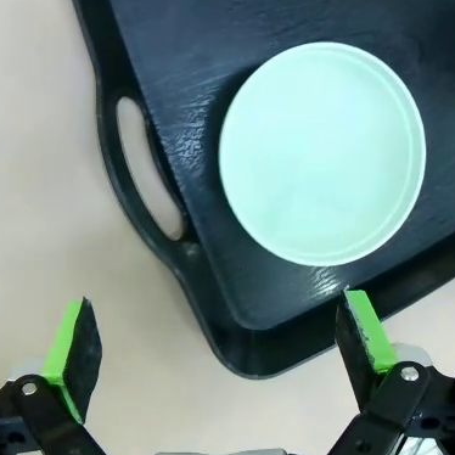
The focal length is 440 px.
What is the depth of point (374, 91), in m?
0.225
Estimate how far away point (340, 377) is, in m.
0.298
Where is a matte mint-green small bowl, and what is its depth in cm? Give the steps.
Pixel: (324, 139)
Edges: (322, 43), (322, 264)
Span in pixels = 264 - 43 = 221 px
Actual span: about 11.3 cm
Depth = focal length * actual span / span in pixels = 440 * 11.3 / 221 = 22.5 cm
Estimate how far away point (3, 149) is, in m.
0.229
